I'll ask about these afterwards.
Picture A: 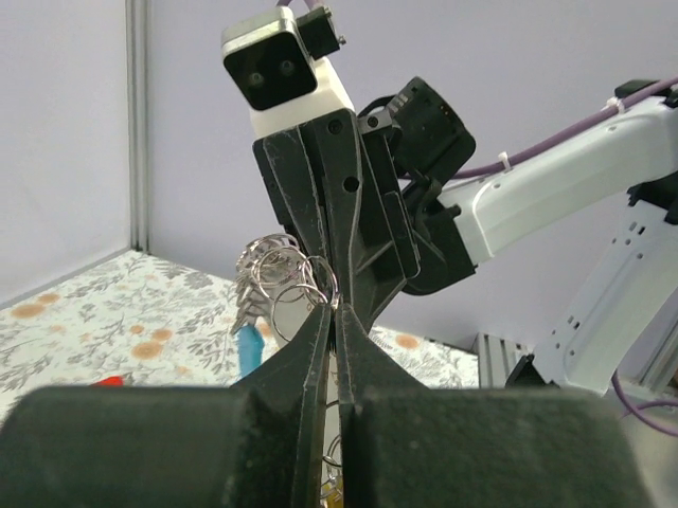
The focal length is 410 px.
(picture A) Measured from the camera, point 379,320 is 0.822 meters away.
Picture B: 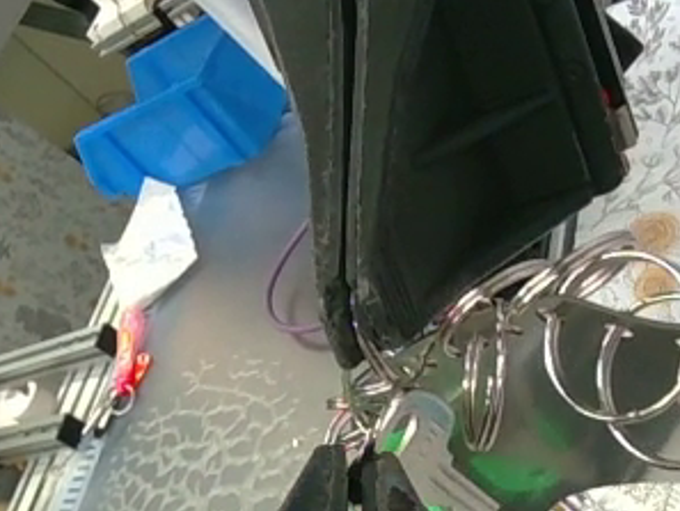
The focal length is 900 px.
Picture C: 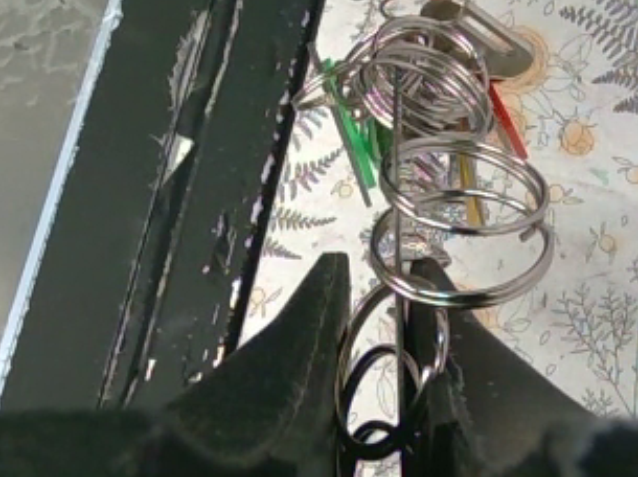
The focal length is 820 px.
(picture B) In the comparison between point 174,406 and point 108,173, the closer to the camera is point 174,406.
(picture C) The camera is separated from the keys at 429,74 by 0.168 meters.
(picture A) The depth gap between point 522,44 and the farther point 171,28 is 0.129 meters.
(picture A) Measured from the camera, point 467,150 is 0.304 meters away.
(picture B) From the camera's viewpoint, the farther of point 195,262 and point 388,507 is point 195,262.
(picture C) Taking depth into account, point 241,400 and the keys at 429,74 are 0.101 meters apart.
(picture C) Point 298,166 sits 0.456 meters from the camera.
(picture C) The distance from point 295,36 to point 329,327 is 0.383 meters.
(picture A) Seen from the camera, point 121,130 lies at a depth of 0.783 meters.
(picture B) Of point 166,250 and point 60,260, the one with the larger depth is point 60,260.
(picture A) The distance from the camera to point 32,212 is 0.647 meters.
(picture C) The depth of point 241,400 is 0.086 meters.
